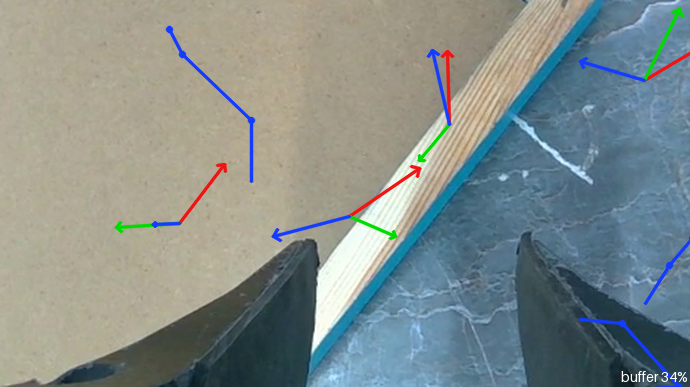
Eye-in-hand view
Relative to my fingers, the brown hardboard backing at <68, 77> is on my left.
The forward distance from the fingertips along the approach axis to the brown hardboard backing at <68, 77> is 10.1 centimetres.
